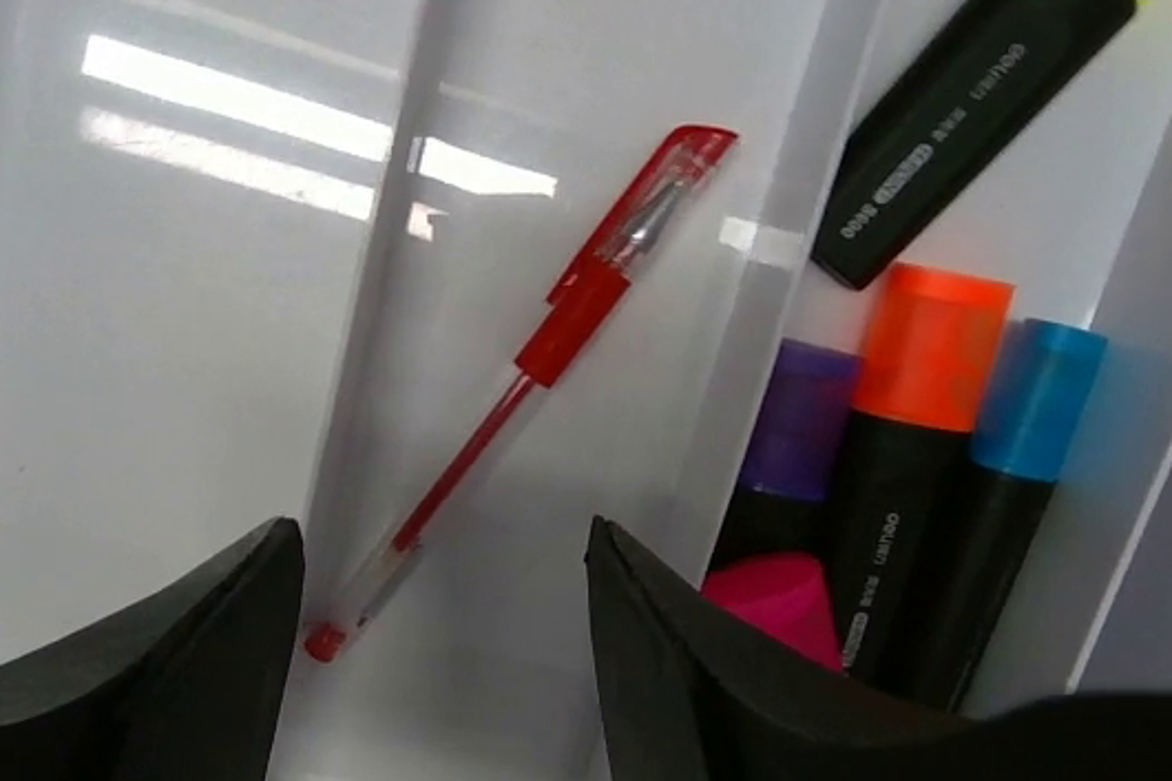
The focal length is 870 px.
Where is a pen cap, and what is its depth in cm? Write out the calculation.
Pixel: (1047, 368)
Edges: (1012, 474), (1063, 325)
Apparent span = √((1063 − 1012)² + (474 − 325)²) = 157 px
Physical span ≈ 3.2 cm
Depth = focal length × physical span / apparent span = 870 × 3.2 / 157 = 17.7 cm
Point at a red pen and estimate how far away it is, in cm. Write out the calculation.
Pixel: (624, 240)
Edges: (325, 660), (706, 127)
Apparent span = √((706 − 325)² + (660 − 127)²) = 655 px
Physical span ≈ 14.8 cm
Depth = focal length × physical span / apparent span = 870 × 14.8 / 655 = 19.7 cm
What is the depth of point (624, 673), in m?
0.115
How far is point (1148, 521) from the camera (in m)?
0.189
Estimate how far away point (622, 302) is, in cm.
19.3
